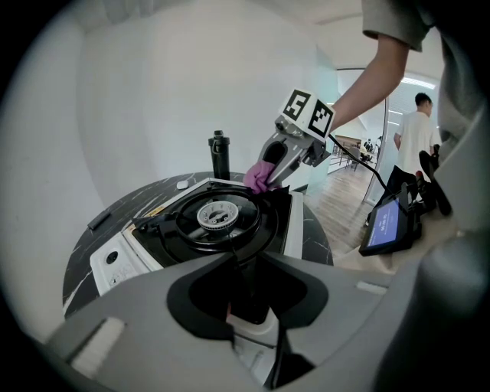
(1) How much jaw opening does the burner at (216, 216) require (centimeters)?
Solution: 6.7 cm
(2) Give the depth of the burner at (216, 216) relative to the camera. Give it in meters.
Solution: 0.188 m
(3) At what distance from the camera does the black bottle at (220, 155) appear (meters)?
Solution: 0.452 m
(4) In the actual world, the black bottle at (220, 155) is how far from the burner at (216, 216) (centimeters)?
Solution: 33.5 cm
